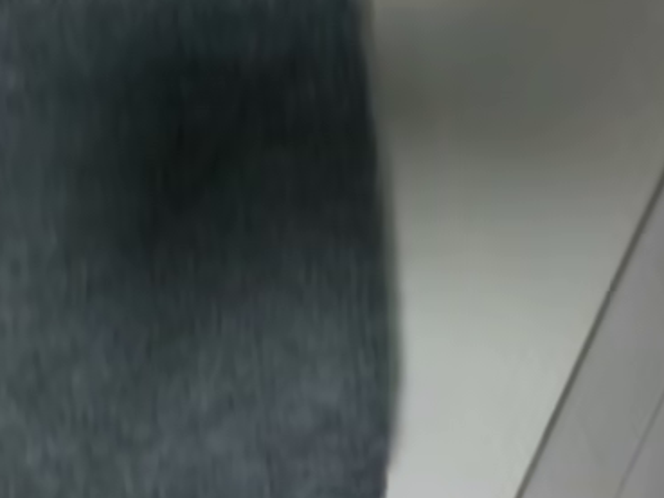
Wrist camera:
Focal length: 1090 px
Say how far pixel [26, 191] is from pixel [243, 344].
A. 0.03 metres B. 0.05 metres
B.
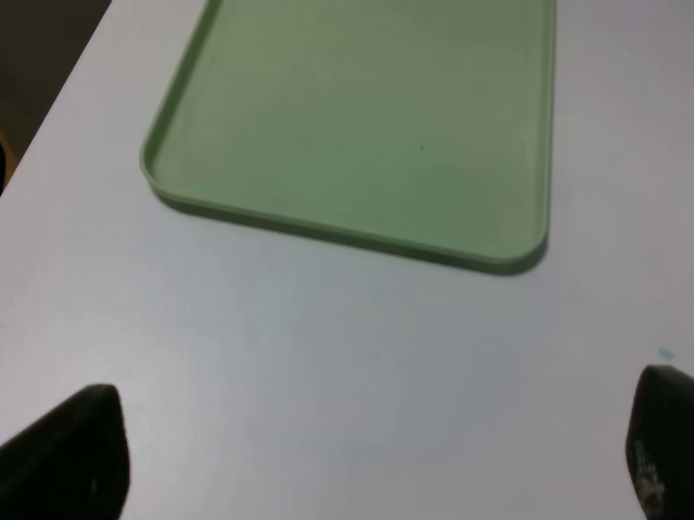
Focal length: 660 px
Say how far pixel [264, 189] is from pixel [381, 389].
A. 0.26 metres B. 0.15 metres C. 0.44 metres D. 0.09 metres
B.
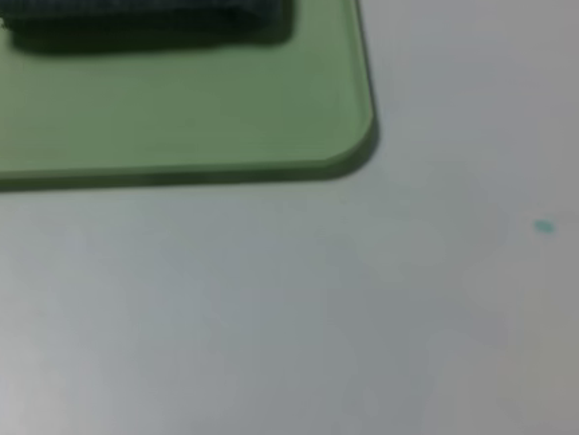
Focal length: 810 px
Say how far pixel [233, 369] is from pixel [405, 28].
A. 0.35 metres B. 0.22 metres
B.
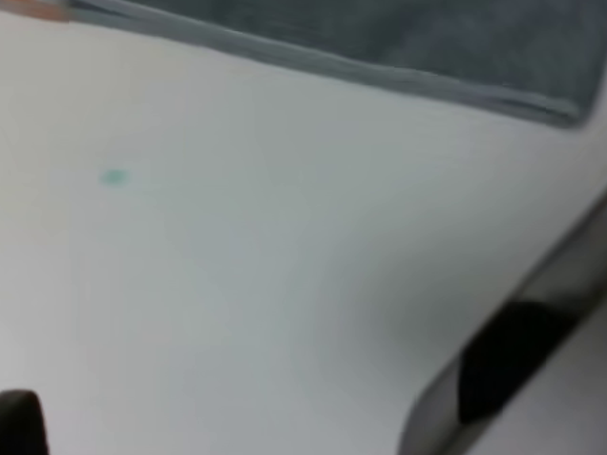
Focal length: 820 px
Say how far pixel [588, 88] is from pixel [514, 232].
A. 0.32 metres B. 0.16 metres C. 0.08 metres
C.
